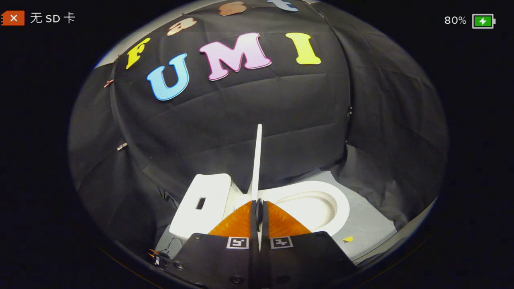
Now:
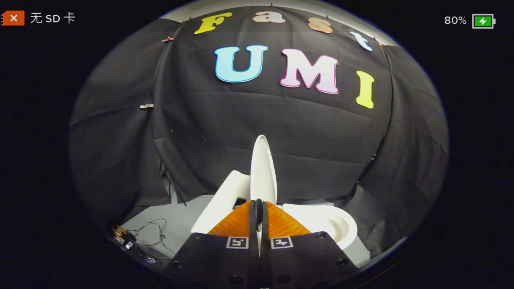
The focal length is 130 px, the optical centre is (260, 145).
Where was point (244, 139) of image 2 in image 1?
[205, 141]
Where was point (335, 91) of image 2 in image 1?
[268, 62]
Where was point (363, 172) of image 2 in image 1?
[347, 129]
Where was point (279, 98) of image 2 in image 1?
[215, 93]
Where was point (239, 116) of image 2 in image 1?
[190, 123]
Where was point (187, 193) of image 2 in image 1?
hidden
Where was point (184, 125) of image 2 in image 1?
[156, 148]
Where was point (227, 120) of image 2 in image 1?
[184, 131]
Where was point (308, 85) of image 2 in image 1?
[236, 68]
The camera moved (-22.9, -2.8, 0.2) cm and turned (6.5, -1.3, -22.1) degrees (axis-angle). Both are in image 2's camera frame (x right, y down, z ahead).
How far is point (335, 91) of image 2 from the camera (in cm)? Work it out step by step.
In image 1: (268, 62)
Lens distortion: too large to triangulate
Depth by eye: about 64.5 cm
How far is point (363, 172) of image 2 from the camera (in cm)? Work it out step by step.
In image 1: (347, 129)
Lens distortion: too large to triangulate
Depth by eye: about 90.7 cm
